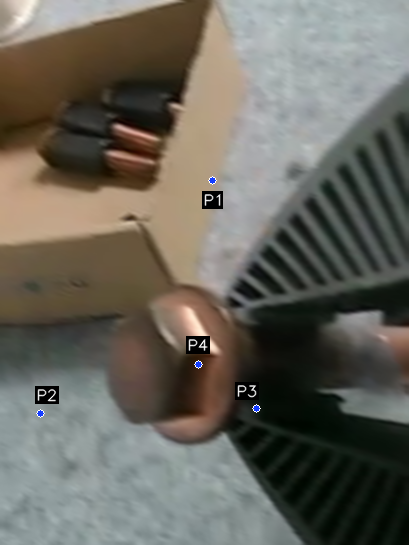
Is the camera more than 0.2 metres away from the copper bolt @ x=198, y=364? no
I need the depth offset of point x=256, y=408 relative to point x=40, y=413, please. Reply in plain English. I'd say -0.19 metres.
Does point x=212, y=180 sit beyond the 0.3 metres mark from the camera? yes
